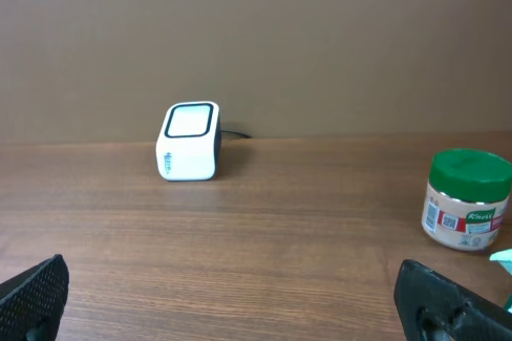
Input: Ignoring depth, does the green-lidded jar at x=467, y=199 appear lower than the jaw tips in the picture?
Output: No
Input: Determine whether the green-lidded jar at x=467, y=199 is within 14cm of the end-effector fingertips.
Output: No
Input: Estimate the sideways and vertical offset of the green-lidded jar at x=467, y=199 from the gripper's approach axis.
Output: 21.4cm to the right and 9.7cm down
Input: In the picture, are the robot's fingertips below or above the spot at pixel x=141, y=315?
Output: Above
